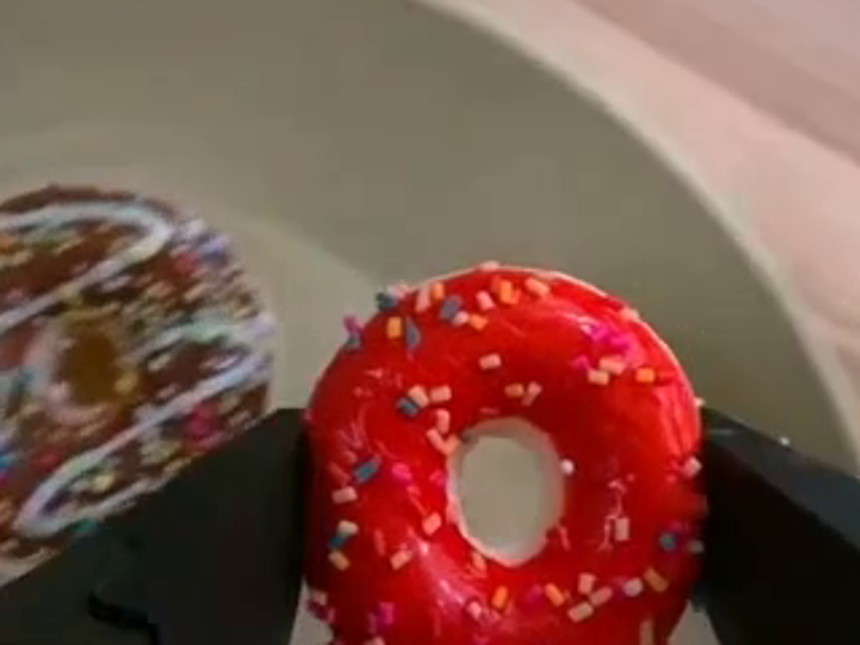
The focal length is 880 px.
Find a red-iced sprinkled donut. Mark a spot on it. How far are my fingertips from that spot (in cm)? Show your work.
Where the fingertips would meet: at (507, 443), depth ≈ 10.9 cm
Red-iced sprinkled donut: at (509, 643), depth ≈ 8.9 cm
Forward = object depth - fingertip depth = 8.9 - 10.9 = -2.0 cm
Right of the fingertips ≈ -0.2 cm
Down from the fingertips ≈ 1.7 cm
Total distance = √(forward² + right² + down²) = √((-2.0)² + (-0.2)² + 1.7²) = 2.6 cm
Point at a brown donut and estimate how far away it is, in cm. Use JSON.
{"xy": [73, 326], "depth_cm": 10.5}
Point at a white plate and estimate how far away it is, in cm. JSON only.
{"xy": [219, 76], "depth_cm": 12.5}
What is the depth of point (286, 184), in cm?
13.3
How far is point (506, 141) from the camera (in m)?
0.128
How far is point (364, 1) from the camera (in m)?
0.119
